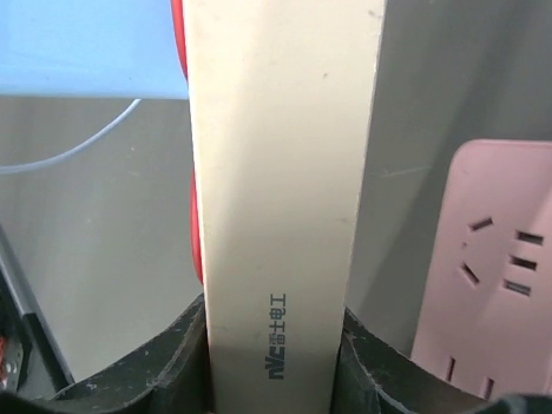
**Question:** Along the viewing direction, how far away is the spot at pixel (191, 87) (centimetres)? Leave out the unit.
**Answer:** 7.2

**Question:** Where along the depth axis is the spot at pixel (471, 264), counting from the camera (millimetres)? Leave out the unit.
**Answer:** 124

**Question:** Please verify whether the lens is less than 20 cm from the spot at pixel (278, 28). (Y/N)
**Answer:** Y.

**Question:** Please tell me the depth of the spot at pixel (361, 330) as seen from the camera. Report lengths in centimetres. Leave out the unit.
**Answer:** 10.8

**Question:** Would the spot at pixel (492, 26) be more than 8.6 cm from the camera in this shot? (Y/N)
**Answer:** Y.

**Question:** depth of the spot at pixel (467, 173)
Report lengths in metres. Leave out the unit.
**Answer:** 0.130

